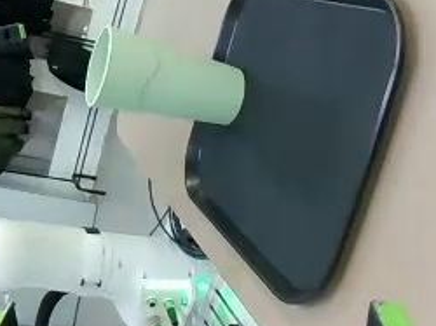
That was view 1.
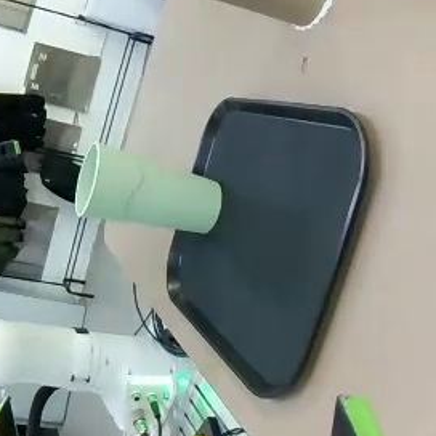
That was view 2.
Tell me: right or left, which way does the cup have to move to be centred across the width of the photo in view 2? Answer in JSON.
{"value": "right"}
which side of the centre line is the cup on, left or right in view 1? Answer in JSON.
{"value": "left"}
